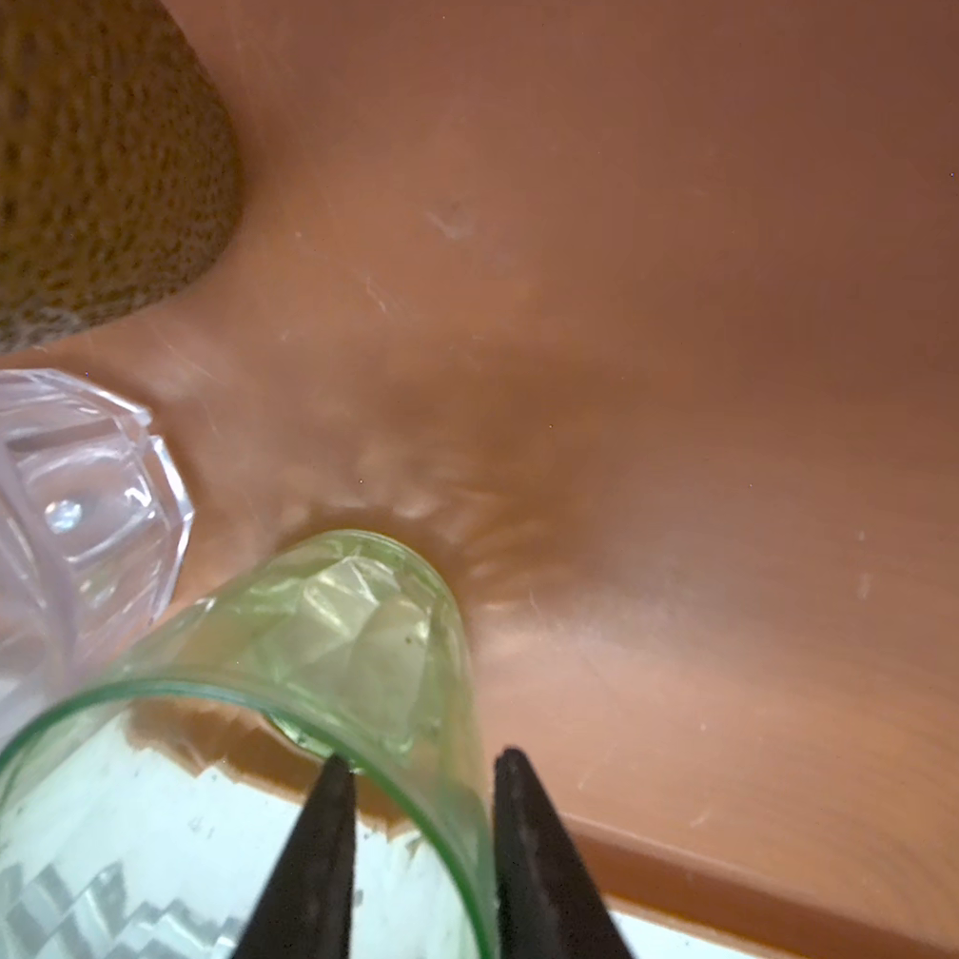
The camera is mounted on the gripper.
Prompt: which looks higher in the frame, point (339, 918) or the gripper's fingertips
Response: In the frame, the gripper's fingertips appear higher than point (339, 918).

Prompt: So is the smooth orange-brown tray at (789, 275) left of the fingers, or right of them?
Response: Looks like right.

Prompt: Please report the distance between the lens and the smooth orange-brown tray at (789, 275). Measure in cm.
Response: 13.0 cm, roughly.

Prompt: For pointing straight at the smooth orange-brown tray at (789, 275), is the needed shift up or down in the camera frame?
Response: Up, as the camera sees it.

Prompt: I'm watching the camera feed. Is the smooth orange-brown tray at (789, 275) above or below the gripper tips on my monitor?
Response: The smooth orange-brown tray at (789, 275) appears above the gripper tips in the camera image.

